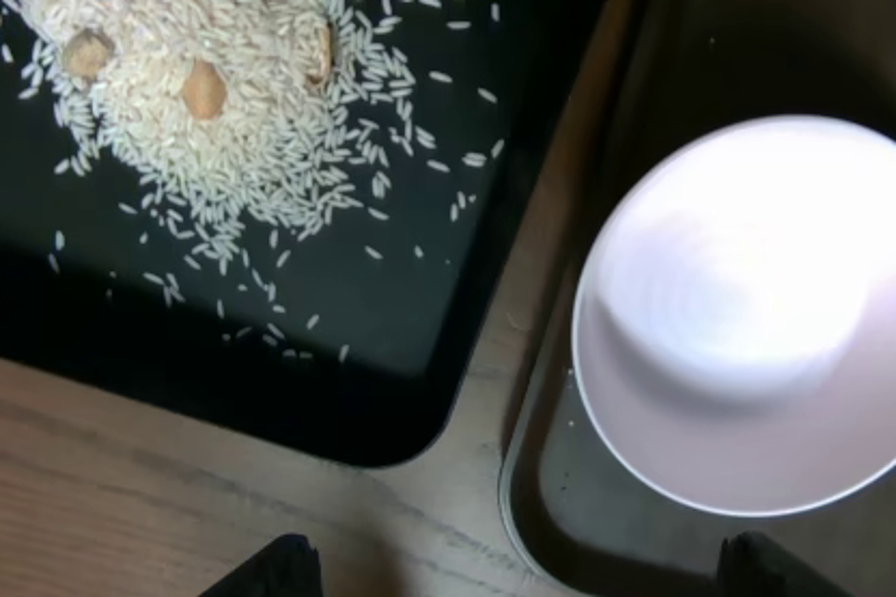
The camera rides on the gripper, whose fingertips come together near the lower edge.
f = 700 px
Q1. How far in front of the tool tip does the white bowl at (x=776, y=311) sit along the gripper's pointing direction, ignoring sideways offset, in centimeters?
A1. approximately 14.9 centimeters

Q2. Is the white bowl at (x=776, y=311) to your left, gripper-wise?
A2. no

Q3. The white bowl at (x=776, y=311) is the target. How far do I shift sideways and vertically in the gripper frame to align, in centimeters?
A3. 9.1 centimeters right and 3.1 centimeters down

